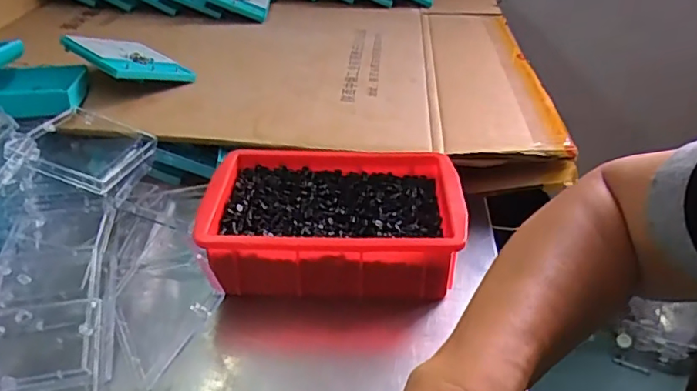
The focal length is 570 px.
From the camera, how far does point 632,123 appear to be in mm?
1489

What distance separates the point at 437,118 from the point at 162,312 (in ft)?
1.066

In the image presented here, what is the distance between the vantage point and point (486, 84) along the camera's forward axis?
0.671 m

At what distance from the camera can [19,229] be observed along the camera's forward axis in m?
0.480

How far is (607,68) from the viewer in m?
1.378

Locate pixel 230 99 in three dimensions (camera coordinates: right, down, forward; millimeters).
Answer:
(-126, -102, 604)

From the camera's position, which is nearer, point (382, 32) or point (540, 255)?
point (540, 255)

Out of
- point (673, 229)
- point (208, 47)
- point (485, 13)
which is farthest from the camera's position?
point (485, 13)

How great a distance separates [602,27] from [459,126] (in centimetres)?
92.9

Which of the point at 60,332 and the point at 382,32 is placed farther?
the point at 382,32

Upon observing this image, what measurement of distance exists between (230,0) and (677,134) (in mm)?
1278

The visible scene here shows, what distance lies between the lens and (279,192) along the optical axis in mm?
486

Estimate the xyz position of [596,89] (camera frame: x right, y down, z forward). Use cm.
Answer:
(61.7, -26.4, 140.8)

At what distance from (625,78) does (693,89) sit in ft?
0.632

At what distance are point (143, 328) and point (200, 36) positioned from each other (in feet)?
1.395

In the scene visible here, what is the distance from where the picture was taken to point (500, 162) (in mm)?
523

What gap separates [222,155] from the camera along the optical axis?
1.753ft

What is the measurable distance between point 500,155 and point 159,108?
33.5 centimetres

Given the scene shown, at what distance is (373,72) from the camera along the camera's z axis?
26.55 inches

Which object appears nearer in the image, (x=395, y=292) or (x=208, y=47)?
(x=395, y=292)

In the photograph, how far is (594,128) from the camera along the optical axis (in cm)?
146.8

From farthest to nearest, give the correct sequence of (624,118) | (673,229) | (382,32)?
(624,118) → (382,32) → (673,229)

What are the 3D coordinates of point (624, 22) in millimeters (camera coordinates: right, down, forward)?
(633, -397, 1299)
